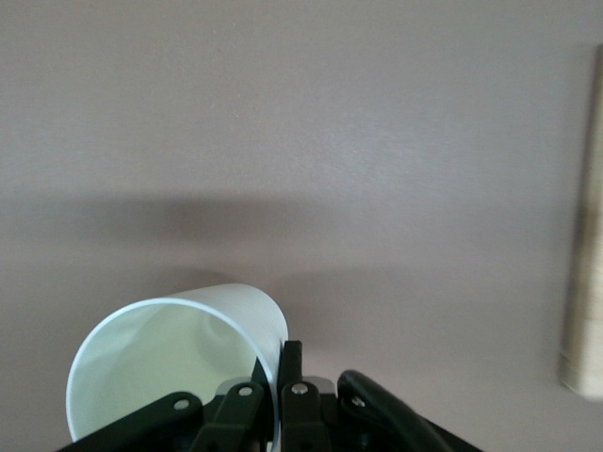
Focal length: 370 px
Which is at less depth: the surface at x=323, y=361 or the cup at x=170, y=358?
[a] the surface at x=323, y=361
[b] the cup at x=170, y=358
b
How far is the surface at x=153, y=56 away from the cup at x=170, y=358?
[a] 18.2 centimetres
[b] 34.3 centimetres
a
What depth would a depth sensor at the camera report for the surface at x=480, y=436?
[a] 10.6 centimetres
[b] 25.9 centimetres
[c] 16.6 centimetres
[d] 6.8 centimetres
b
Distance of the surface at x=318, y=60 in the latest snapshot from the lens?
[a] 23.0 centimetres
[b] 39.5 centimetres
a
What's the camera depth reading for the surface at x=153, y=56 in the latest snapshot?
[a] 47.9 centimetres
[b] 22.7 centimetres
b
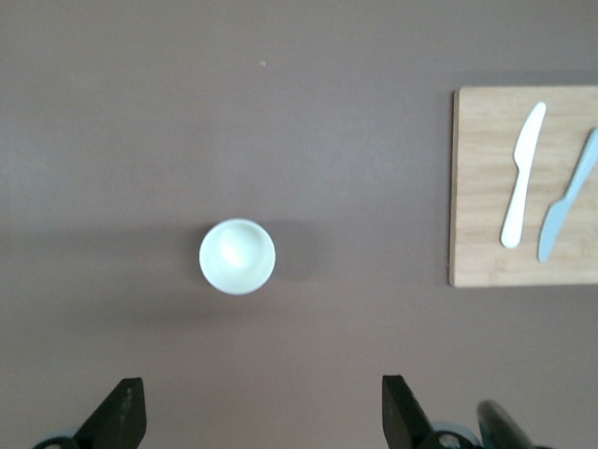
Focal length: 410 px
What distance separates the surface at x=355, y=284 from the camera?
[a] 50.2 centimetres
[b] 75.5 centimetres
a
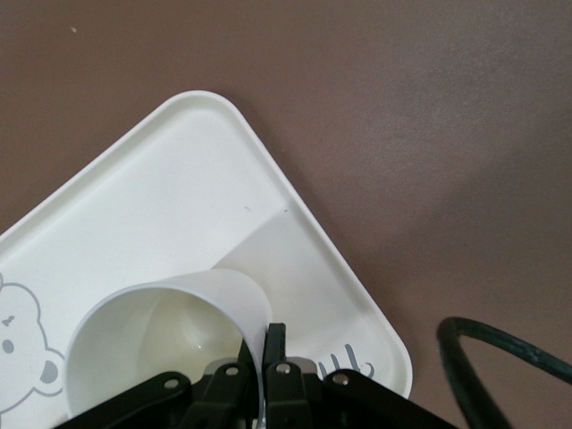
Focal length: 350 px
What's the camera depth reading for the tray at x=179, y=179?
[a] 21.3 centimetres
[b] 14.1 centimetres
a
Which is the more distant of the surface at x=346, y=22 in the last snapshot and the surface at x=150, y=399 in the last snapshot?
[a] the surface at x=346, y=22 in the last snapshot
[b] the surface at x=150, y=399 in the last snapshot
a
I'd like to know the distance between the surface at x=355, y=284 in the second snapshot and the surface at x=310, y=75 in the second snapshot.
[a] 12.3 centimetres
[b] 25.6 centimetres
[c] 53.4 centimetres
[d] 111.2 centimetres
b
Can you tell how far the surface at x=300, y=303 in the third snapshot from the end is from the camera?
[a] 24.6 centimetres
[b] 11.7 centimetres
a
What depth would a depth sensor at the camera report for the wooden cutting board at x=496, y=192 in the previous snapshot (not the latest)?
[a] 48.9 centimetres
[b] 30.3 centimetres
a
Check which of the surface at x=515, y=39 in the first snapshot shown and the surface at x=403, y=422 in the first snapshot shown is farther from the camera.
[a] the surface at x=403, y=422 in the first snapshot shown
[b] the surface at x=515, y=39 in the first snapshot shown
b
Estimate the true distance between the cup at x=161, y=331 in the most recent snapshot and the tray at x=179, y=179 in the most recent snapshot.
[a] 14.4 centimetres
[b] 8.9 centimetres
b
